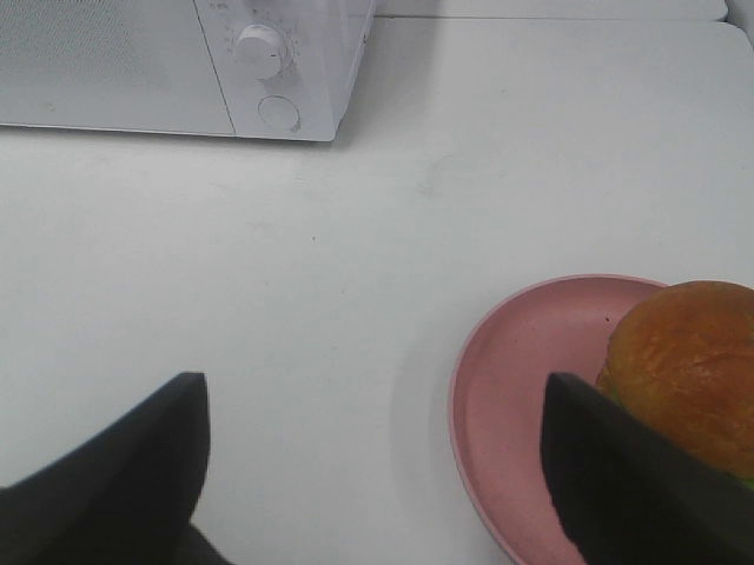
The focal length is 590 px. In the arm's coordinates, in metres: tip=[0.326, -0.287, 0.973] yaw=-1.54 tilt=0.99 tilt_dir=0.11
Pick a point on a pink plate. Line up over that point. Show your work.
Pink plate: at (554, 326)
Spot straight below the gripper: below the image
Gap right in the image ≈ 0.095 m
Gap up in the image ≈ 0.144 m
Image right, in the arm's axes = (cos(yaw), sin(yaw)) = (cos(-1.54), sin(-1.54)) = (0.031, -1.000)
Image up, in the arm's axes = (-sin(yaw), cos(yaw)) = (1.000, 0.031)
Move = gap right × image right + gap up × image up = 0.095 × (0.031, -1.000) + 0.144 × (1.000, 0.031) = (0.147, -0.091) m
New position = tip + move = (0.326, -0.287) + (0.147, -0.091) = (0.473, -0.378) m
Distance to move = √(0.147² + (-0.091)²) = 0.173 m
Lined up before moving (within 0.02 m)? 0.173 ≥ 0.02, so no
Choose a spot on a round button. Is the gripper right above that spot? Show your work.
Round button: at (260, 44)
Spot straight below the gripper: below the image
Gap right in the image ≈ -0.096 m
Gap up in the image ≈ 0.343 m
Image right, in the arm's axes = (cos(yaw), sin(yaw)) = (cos(-1.54), sin(-1.54)) = (0.031, -1.000)
Image up, in the arm's axes = (-sin(yaw), cos(yaw)) = (1.000, 0.031)
Move = gap right × image right + gap up × image up = -0.096 × (0.031, -1.000) + 0.343 × (1.000, 0.031) = (0.340, 0.107) m
New position = tip + move = (0.326, -0.287) + (0.340, 0.107) = (0.666, -0.180) m
Distance to move = √(0.340² + 0.107²) = 0.356 m
Lined up (within 0.02 m)? 0.356 ≥ 0.02, so no
